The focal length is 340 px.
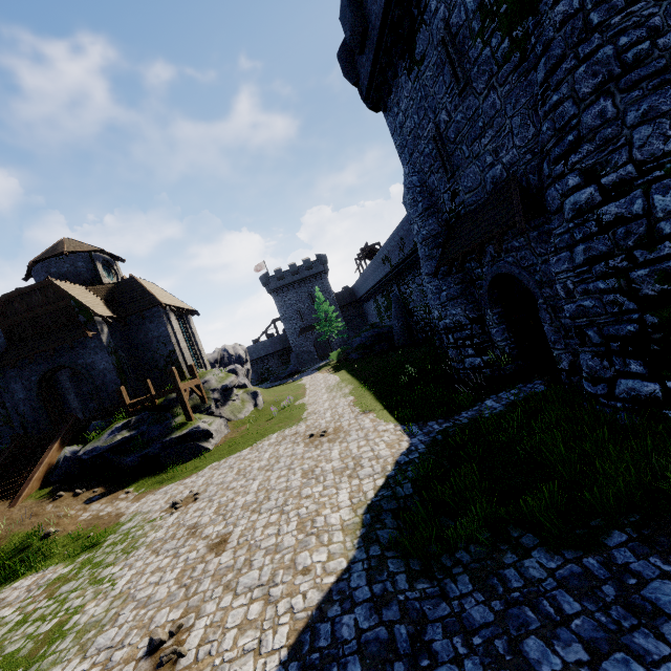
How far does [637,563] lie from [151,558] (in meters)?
10.00

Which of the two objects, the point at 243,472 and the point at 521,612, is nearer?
the point at 521,612

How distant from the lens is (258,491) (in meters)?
10.3

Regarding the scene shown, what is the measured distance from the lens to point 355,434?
40.3ft

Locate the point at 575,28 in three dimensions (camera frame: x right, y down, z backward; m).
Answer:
(4.69, -6.01, -6.57)

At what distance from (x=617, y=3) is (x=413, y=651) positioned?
11.0m

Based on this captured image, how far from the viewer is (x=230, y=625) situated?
17.7 ft

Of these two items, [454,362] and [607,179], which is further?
[454,362]

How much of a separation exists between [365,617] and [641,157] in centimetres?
899

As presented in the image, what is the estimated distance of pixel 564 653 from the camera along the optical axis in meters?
3.68

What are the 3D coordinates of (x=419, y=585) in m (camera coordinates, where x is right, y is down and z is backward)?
(1.30, 3.87, -5.19)

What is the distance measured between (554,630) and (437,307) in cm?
1276

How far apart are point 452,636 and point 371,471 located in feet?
16.3

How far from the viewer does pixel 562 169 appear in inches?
293

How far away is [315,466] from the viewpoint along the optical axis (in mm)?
10617

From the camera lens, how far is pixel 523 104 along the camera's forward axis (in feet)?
27.5

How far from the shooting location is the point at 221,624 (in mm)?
5453

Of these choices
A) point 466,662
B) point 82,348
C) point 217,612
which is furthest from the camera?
point 82,348

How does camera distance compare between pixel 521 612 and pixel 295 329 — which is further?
pixel 295 329

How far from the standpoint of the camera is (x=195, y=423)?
61.7 ft

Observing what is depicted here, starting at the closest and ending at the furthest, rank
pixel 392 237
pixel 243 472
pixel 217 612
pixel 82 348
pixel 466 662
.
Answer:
pixel 466 662 → pixel 217 612 → pixel 243 472 → pixel 82 348 → pixel 392 237

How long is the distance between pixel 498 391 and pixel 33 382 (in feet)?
86.2

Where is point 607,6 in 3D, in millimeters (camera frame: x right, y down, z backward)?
(5008, -6050, -6176)
